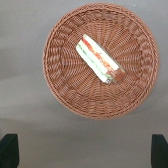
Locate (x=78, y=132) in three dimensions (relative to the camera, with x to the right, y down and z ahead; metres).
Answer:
(-0.012, 0.137, 0.669)

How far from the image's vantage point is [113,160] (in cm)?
67.2

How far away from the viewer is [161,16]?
57.5cm

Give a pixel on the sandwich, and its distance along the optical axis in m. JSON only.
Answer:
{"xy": [100, 60], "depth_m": 0.515}

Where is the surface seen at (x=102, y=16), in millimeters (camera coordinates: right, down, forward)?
(48, -175, 567)

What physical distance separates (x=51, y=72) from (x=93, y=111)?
0.491 feet

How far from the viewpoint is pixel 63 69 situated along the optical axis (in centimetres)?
62.5

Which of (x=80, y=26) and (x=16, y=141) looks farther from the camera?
(x=80, y=26)

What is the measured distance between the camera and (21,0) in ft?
2.018

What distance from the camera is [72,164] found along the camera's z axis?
27.22 inches

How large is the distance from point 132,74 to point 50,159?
0.349m

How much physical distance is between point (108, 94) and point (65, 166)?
0.258m

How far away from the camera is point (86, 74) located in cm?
62.1

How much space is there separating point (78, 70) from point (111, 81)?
141 millimetres

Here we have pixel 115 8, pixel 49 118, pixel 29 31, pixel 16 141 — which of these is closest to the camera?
pixel 16 141

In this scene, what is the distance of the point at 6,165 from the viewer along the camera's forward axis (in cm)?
13.9

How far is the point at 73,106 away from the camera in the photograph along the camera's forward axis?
0.603 m

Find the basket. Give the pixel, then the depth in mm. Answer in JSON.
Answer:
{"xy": [61, 74], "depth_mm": 622}

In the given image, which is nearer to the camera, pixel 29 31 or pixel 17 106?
pixel 29 31
